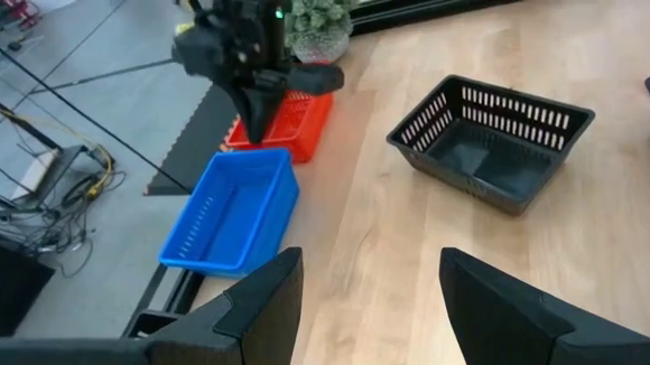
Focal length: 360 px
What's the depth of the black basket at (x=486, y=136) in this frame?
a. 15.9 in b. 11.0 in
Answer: a
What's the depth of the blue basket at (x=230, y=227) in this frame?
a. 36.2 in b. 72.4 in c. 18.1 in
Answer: c
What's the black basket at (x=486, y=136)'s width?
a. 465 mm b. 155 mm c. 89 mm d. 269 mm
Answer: b
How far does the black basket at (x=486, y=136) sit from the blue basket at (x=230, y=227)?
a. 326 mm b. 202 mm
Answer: a
